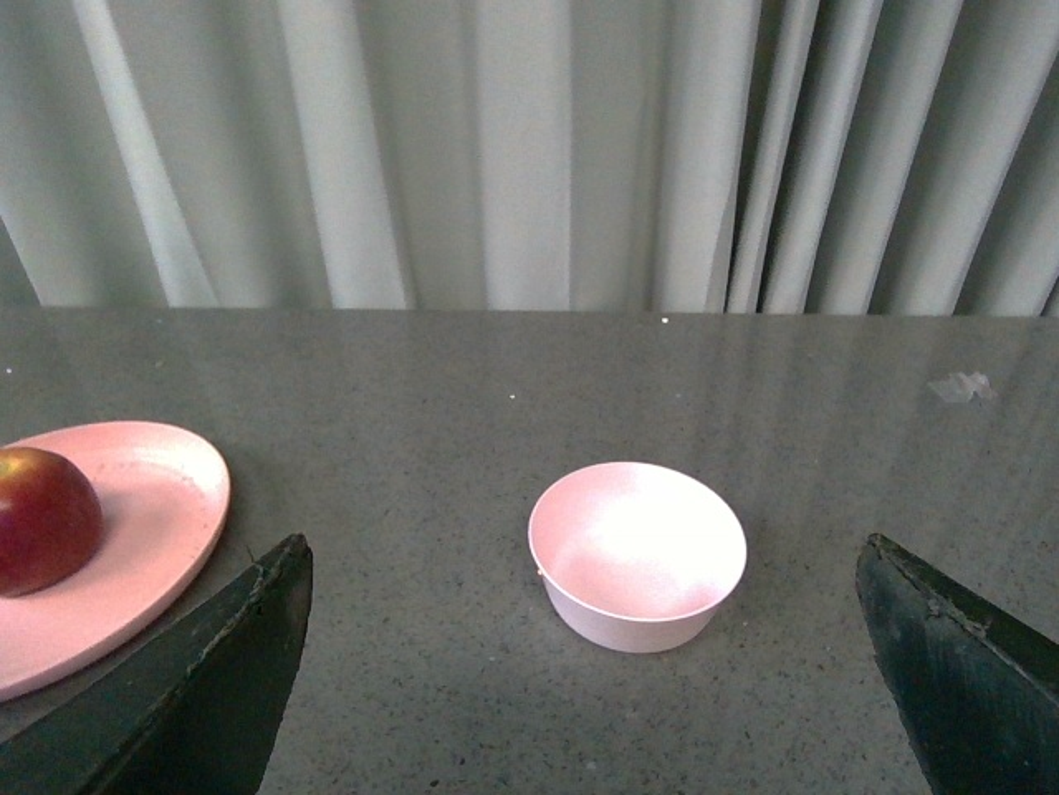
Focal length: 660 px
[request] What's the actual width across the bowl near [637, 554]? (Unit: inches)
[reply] Around 4.9 inches.
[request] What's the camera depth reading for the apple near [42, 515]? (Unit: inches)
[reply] Around 14.7 inches.
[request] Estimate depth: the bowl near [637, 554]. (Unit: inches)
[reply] Around 16.8 inches.
